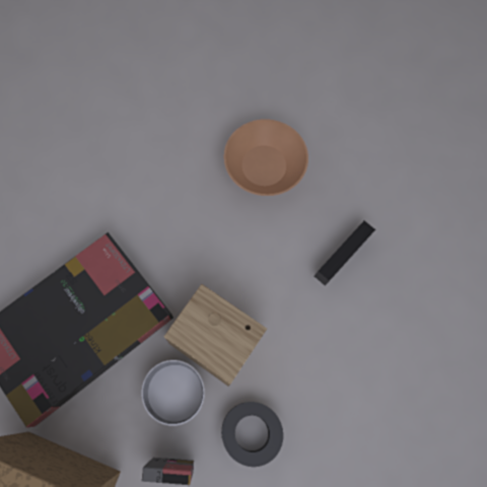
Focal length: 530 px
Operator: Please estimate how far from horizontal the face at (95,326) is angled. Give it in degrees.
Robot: 0
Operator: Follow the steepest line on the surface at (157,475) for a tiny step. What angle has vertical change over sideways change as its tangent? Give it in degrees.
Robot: 0
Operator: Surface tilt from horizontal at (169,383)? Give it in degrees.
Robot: 0
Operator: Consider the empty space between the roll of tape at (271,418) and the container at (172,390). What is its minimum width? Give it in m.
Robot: 0.024
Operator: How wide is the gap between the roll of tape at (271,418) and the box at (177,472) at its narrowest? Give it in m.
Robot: 0.031
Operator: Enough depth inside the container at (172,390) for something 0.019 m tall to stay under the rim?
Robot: Yes.
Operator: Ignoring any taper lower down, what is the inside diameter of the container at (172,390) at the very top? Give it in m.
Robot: 0.056
